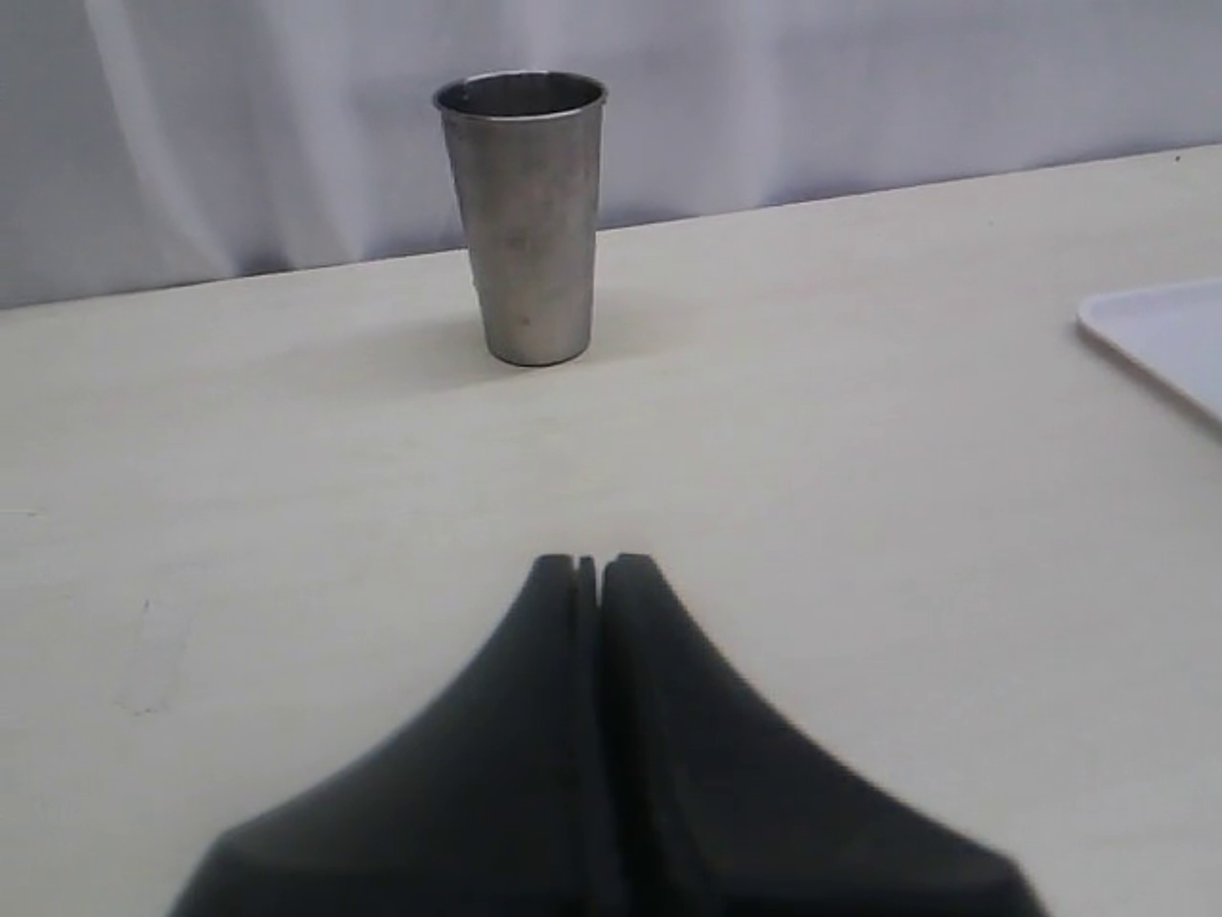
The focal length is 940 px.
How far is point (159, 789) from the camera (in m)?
0.308
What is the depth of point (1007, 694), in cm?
32.4
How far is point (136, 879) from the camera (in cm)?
28.3
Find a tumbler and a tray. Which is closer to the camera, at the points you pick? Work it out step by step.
Tumbler: pixel (526, 214), depth ≈ 46.9 cm
Tray: pixel (1169, 339), depth ≈ 52.4 cm
Compare the depths: 46.9 < 52.4
Answer: tumbler
